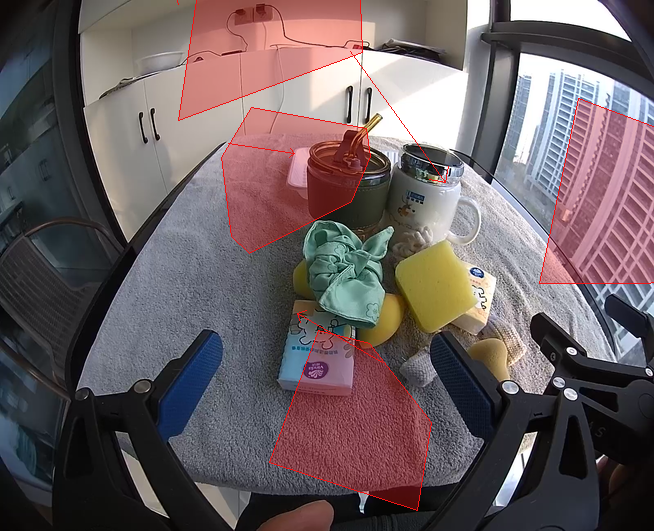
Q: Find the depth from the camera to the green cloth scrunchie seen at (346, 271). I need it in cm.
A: 17.7cm.
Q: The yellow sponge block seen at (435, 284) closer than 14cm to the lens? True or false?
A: False.
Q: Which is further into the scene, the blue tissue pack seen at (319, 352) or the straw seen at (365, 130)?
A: The straw.
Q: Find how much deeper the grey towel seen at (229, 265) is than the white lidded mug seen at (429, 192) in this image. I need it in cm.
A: 4.0cm.
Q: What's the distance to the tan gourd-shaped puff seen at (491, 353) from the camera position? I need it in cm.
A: 16.2cm.
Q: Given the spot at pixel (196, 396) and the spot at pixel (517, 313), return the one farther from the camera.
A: The spot at pixel (517, 313).
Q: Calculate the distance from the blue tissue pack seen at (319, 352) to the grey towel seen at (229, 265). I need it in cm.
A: 15.8cm.
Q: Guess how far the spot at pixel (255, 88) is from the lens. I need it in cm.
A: 64.7cm.
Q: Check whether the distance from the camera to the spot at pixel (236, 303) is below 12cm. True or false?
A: False.
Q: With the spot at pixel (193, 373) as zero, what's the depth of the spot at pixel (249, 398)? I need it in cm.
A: 9.1cm.
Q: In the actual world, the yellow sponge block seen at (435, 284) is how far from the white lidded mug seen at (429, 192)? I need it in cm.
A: 10.0cm.
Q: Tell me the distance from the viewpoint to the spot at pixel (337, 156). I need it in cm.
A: 24.9cm.
